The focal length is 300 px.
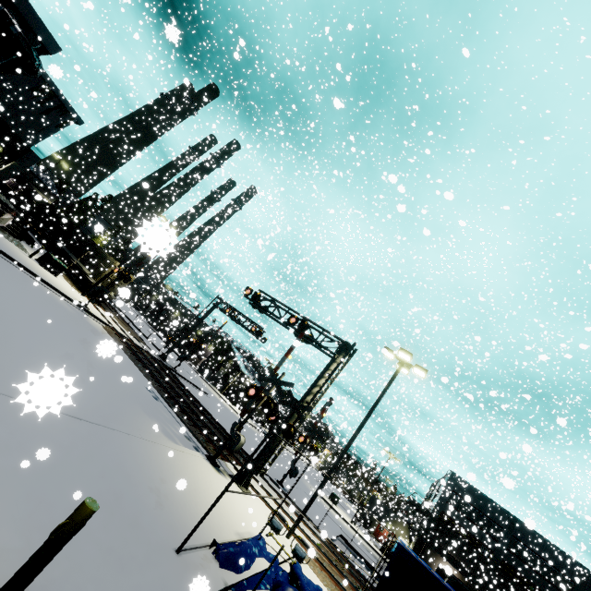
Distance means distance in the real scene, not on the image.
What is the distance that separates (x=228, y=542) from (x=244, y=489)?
5813 millimetres

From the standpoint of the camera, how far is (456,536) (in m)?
39.2

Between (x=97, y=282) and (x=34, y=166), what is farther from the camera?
(x=34, y=166)

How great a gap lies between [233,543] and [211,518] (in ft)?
2.95

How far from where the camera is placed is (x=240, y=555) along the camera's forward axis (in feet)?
25.0

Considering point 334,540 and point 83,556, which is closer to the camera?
point 83,556

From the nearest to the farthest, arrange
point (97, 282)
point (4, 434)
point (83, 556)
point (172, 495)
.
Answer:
point (83, 556) < point (4, 434) < point (172, 495) < point (97, 282)

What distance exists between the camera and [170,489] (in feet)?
27.0

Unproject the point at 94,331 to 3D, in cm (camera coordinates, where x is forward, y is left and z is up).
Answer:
(1903, 1294, -235)

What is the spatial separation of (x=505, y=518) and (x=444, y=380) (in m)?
52.6

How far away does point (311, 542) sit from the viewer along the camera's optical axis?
48.9 feet

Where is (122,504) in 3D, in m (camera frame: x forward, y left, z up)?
(6.11, 3.58, -4.32)

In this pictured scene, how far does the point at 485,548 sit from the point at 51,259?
60565mm

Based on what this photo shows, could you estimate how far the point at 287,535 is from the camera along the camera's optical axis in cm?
1264

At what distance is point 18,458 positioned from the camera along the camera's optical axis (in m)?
5.04

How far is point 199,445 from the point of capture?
1539 centimetres

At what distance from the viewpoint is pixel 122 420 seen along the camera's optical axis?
1054 cm

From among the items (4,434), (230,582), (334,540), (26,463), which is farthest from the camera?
(334,540)

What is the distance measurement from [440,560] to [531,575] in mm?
10611

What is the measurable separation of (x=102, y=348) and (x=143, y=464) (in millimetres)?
8275

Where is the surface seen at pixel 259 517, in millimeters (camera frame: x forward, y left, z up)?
(12164, 1463, -9142)

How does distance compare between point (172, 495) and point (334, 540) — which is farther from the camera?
point (334, 540)

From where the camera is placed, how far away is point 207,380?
181 feet
